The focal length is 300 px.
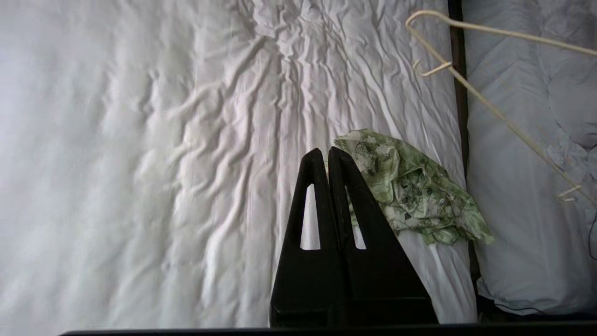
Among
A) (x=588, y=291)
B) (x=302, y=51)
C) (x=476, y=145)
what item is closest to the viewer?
(x=302, y=51)

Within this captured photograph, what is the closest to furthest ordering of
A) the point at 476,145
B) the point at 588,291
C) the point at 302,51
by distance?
the point at 302,51
the point at 588,291
the point at 476,145

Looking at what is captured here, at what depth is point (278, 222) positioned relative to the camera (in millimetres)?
585

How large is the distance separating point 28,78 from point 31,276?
285mm

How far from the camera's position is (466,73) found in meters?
1.518

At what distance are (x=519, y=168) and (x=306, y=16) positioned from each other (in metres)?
1.090

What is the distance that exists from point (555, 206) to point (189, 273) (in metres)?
1.365

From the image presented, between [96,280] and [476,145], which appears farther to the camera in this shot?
[476,145]

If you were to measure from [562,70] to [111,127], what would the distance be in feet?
5.226

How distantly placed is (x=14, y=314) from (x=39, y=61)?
358mm

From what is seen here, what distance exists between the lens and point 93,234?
439 mm

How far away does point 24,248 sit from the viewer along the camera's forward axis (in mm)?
396

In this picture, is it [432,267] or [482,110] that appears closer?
[432,267]

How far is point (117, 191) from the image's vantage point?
467 millimetres

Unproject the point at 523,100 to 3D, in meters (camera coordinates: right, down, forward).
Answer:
(0.967, -0.298, 1.272)

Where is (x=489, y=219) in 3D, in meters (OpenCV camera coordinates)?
(0.839, 0.216, 1.301)

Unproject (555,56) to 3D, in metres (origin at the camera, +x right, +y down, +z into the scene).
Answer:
(1.068, -0.471, 1.228)

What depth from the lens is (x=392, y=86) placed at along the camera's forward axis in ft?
2.702

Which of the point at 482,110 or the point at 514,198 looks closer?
the point at 514,198

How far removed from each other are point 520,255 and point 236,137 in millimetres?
1234

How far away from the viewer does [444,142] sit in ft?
2.872

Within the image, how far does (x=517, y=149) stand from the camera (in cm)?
125.0

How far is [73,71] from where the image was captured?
0.471 metres
